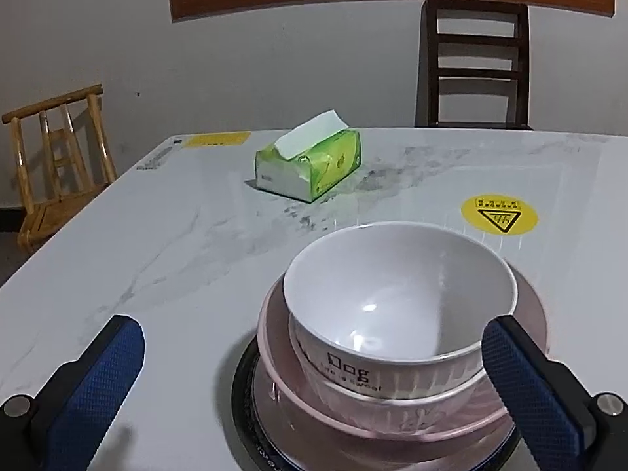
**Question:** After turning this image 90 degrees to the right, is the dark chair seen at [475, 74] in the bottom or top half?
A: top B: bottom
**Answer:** B

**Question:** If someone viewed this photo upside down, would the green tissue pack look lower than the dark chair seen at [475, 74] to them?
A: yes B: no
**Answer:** B

